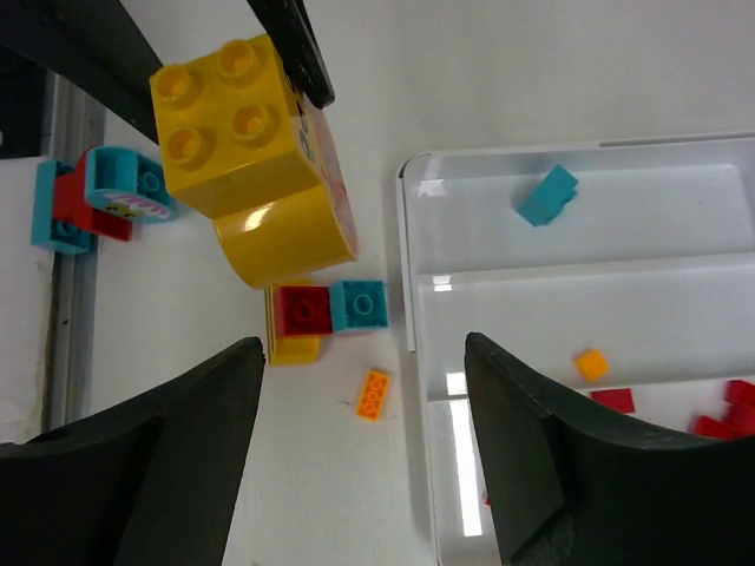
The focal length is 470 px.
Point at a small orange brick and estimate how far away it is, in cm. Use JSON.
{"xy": [373, 395], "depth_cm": 31.9}
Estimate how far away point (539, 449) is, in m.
0.080
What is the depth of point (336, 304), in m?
0.298
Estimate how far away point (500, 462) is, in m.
0.107
